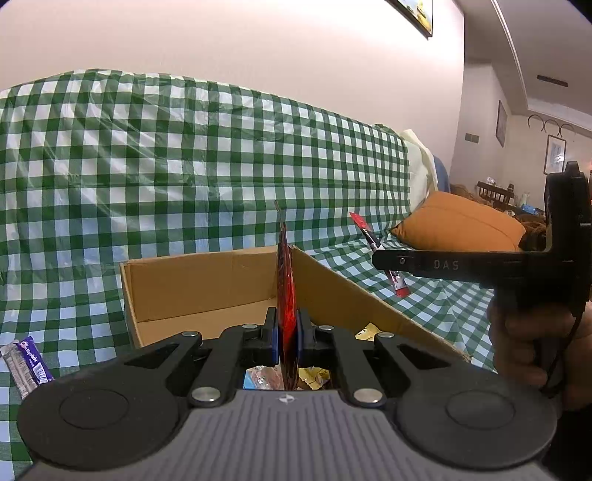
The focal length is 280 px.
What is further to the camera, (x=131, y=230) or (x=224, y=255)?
(x=131, y=230)

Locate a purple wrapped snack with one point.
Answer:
(31, 363)

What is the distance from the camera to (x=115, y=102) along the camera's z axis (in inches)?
15.93

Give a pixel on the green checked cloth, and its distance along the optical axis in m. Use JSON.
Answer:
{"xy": [185, 167], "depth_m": 0.528}

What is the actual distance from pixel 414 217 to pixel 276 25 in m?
0.88

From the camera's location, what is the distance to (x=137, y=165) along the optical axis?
461 millimetres

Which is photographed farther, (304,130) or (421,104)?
(421,104)

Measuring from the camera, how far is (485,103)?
2.09 m

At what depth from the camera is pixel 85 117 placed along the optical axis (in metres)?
0.37

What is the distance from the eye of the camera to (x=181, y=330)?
363 millimetres

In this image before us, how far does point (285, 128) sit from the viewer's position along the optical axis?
66.7 centimetres

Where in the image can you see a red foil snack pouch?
[287,292]

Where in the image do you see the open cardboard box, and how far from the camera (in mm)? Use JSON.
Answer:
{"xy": [192, 285], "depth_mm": 382}

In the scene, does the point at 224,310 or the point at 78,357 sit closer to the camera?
the point at 78,357

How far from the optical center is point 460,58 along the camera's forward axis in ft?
4.56

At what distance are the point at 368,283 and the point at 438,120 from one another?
1384 millimetres

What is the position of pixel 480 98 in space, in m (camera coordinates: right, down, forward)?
(2.080, -1.632, 2.096)

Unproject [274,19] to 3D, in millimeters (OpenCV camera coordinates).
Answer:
(-43, -728, 642)

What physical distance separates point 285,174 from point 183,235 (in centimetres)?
30.2

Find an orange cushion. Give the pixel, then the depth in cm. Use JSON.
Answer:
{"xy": [463, 222], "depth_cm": 90.3}

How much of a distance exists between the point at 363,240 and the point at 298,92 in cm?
53.9

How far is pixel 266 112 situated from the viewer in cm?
62.7
